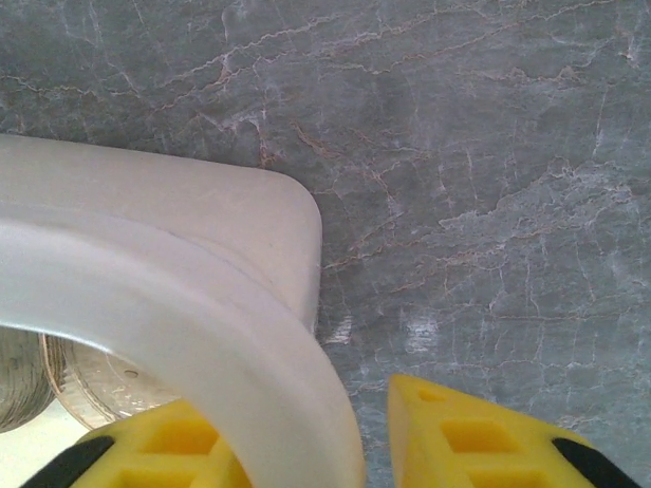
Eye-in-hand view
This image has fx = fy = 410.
Estimate depth: pixel [559, 203].

21.2 centimeters

Which one is more distant from the lens: pixel [443, 364] or pixel [339, 157]?

pixel [443, 364]

Report the depth value at pixel [360, 209].

22.4 centimeters

From this vantage point, how far off is pixel [427, 212]?

22.1 centimeters

